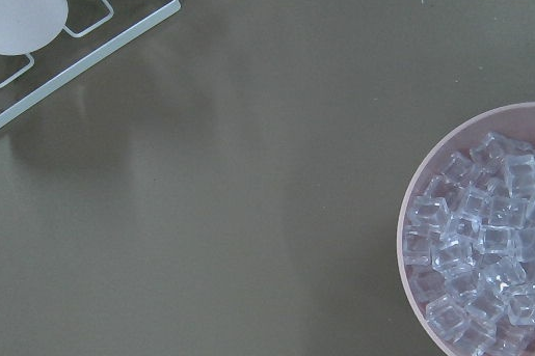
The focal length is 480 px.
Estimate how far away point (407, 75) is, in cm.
43.7
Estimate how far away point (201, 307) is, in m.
0.420
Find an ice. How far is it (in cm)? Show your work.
Location: (446, 318)
Edges: (430, 302), (460, 332)
Apparent size = sqrt((460 - 430)^2 + (332 - 302)^2) = 42 px
Actual size ≈ 3.3 cm
Distance from the camera = focal length * actual size / apparent size = 480 * 3.3 / 42 = 37.7 cm
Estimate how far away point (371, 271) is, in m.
0.417
